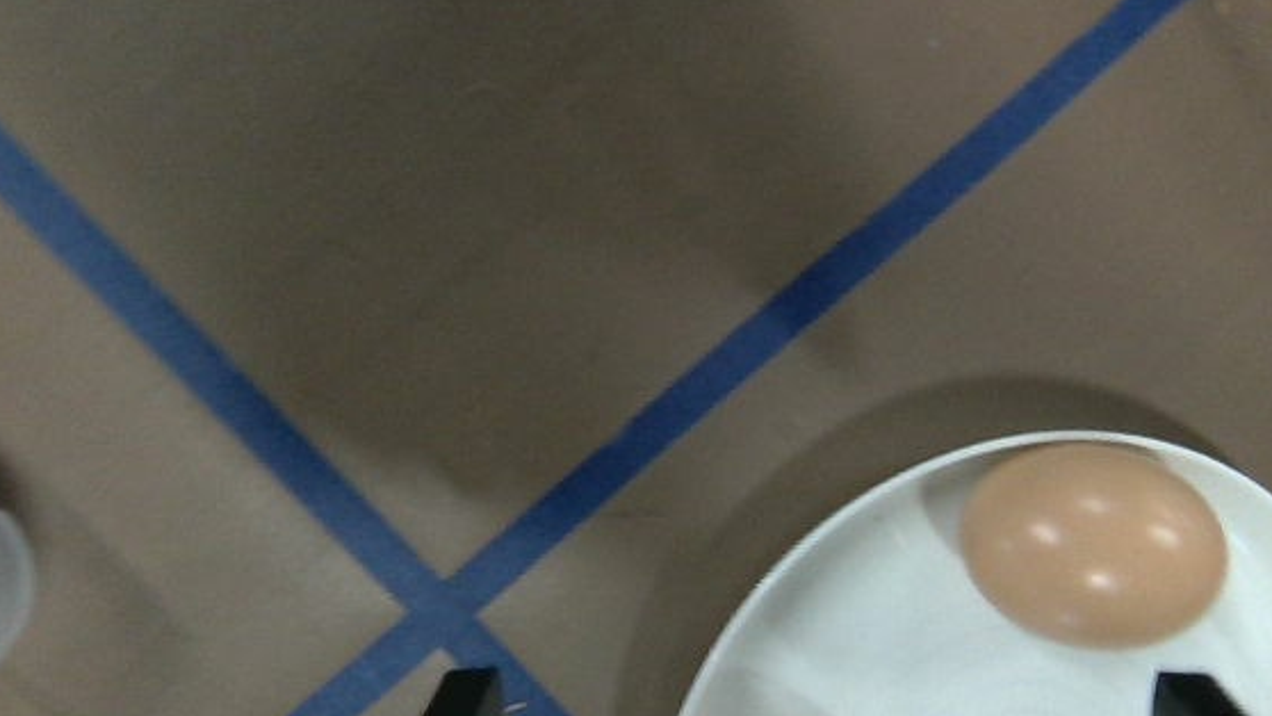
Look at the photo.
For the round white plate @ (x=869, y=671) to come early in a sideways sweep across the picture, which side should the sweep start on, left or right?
right
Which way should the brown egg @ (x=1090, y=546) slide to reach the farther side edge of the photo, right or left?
left
